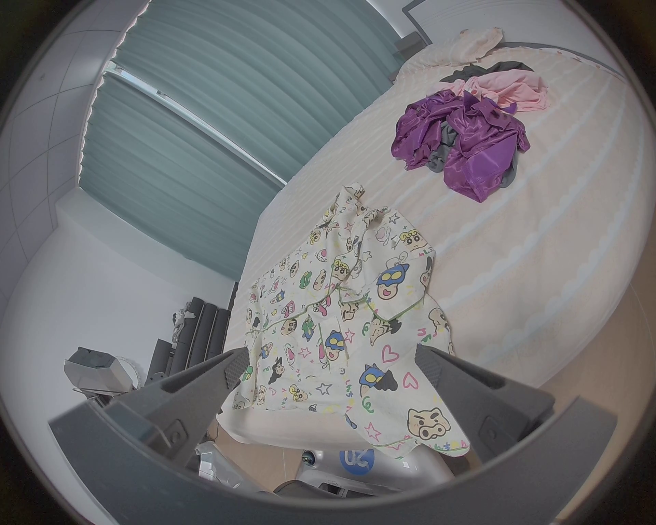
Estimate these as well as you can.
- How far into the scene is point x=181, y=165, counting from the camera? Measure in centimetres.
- 126.6 centimeters.
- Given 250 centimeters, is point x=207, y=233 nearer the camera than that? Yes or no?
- Yes.
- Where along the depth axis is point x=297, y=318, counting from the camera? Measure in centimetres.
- 38.3 centimeters.
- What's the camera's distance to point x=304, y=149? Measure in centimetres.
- 143.4 centimeters.
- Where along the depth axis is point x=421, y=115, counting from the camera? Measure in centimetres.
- 31.3 centimeters.
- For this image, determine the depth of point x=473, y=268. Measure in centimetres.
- 18.5 centimeters.
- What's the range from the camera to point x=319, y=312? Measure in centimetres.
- 33.4 centimeters.
